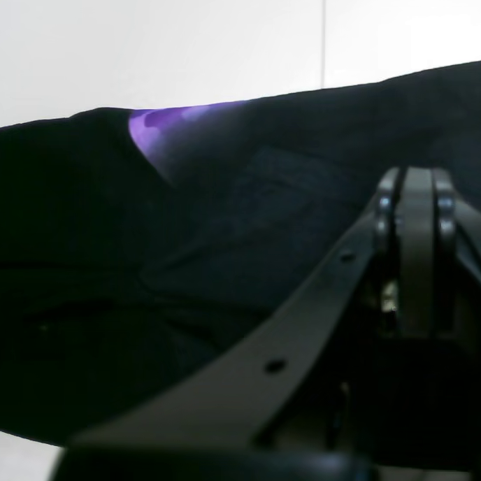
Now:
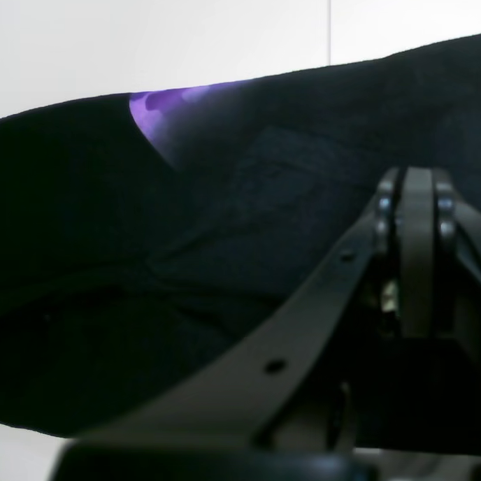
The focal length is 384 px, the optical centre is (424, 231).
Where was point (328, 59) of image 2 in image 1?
[321, 83]
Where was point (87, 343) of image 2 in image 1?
[77, 357]
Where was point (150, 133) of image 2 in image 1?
[147, 150]
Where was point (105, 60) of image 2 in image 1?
[103, 77]
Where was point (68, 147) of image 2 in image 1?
[65, 162]
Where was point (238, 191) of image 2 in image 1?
[233, 208]
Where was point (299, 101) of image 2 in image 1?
[294, 122]
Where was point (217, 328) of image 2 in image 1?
[208, 343]
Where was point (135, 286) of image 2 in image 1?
[128, 301]
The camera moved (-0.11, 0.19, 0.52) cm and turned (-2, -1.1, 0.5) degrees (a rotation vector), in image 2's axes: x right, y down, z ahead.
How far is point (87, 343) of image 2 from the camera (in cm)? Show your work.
In image 1: (77, 357)
Lens distortion: small
Corrected for the turn = (77, 357) rotated by (2, 1.1, -0.5) degrees = (95, 343)
Parallax in x = 95 - 87 = 8 px, too small to triangulate
Estimated depth ~ 15.9 cm
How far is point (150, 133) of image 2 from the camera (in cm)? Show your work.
In image 1: (147, 150)
Lens distortion: small
Corrected for the turn = (147, 150) rotated by (2, 1.1, -0.5) degrees = (155, 139)
Parallax in y = 139 - 133 = 6 px, too small to triangulate
Estimated depth ~ 17.4 cm
